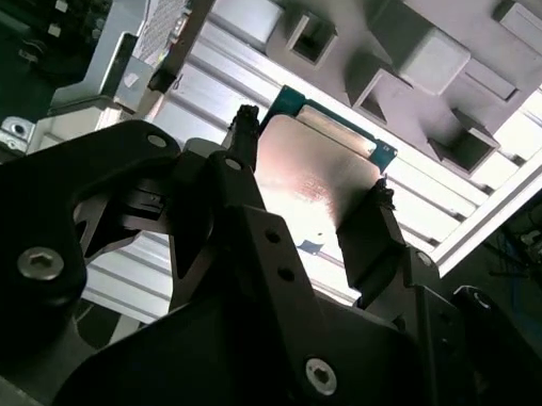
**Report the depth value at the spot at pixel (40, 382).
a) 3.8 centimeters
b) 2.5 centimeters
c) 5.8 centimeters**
c)

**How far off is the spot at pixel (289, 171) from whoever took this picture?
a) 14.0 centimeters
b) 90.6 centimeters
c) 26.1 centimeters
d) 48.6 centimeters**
a)

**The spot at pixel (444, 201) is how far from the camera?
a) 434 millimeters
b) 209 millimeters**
a)

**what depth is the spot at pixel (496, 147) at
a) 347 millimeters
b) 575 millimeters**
a)

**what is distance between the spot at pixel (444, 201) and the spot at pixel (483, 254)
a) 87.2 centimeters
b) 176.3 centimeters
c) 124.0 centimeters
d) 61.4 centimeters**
c)

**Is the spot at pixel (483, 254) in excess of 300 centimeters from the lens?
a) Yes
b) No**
b)

